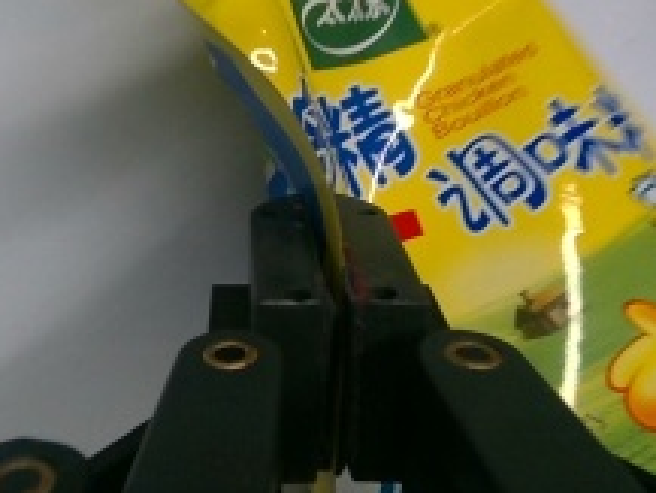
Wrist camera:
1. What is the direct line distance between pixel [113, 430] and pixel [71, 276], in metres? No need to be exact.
0.03
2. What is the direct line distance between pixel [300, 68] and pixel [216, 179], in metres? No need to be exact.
0.03
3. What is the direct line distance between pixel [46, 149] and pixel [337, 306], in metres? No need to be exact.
0.07
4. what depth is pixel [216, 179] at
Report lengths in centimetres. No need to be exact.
13
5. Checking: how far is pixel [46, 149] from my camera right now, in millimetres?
123
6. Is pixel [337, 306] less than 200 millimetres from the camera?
yes
